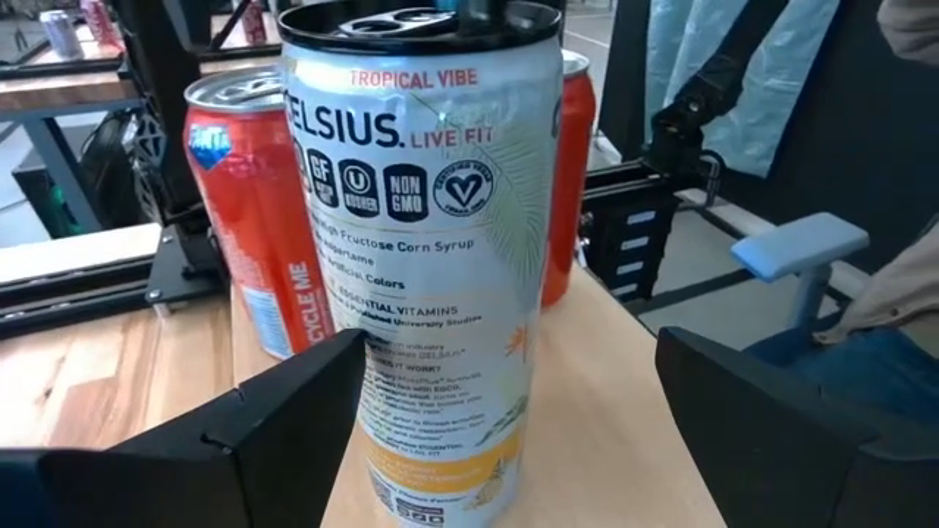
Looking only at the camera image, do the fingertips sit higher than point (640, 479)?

Yes.

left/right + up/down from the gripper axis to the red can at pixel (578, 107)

The in-plane displacement from the gripper axis to the red can at pixel (578, 107) amounts to 33 millimeters to the right and 51 millimeters up.

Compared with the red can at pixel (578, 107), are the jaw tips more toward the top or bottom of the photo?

The jaw tips are nearer the bottom of the photo than the red can at pixel (578, 107).

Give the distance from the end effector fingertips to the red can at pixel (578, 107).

The straight-line distance between the gripper tips and the red can at pixel (578, 107) is 126 millimeters.

